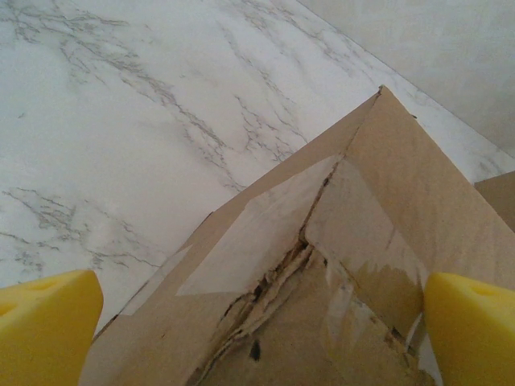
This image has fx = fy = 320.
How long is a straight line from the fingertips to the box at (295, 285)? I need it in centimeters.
approx 2.7 cm
